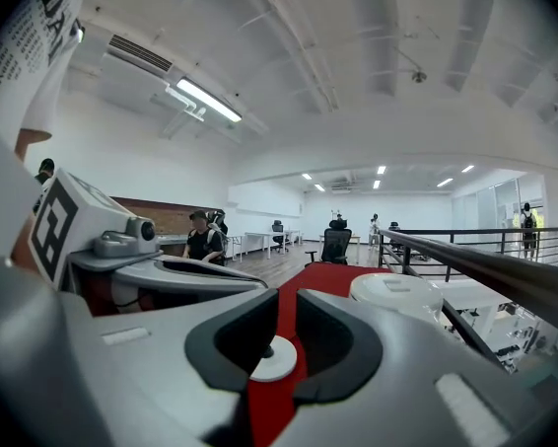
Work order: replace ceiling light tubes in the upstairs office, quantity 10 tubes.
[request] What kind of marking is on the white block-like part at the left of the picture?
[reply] It has a black-and-white square pattern like a fiducial marker.
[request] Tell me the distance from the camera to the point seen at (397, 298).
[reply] About 0.14 meters.
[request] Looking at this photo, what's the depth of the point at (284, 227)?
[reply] About 5.58 meters.
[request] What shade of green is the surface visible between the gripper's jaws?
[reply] That surface is red, not green.
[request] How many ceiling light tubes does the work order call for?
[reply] 10 tubes
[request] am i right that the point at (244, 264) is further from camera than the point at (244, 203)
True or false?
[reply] False.
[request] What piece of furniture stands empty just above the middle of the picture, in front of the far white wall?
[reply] Chair
